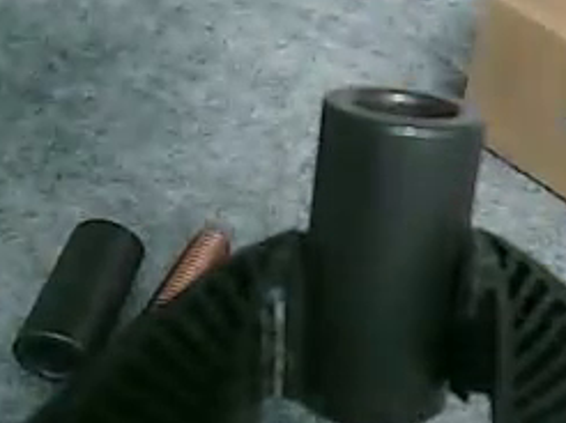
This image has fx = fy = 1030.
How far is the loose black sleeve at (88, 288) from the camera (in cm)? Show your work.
Actual size ≈ 3.8 cm
Edge pixels: (41, 378), (122, 225)
Size in the image = √((122 − 41)² + (378 − 225)²) = 173 px
Distance from the camera = focal length × actual size / size in the image = 1030 × 3.8 / 173 = 22.6 cm
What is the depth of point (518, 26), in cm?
27.4
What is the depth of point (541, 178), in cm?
29.4
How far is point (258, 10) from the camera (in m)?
0.338
